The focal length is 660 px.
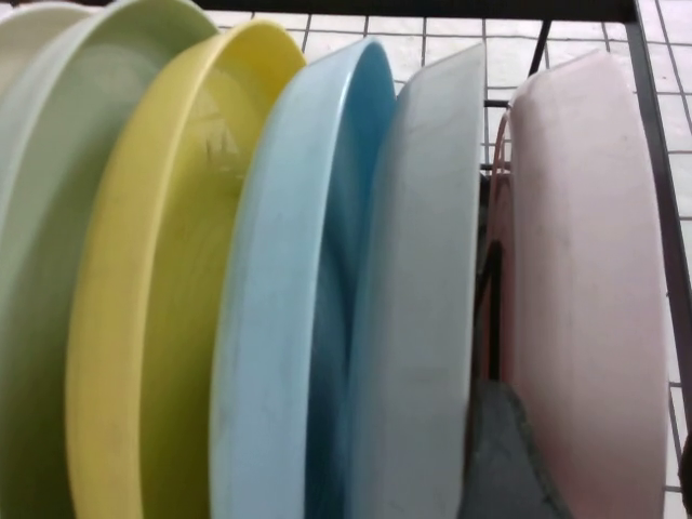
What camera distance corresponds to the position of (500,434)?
0.308 feet

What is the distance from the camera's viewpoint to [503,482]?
0.082 metres
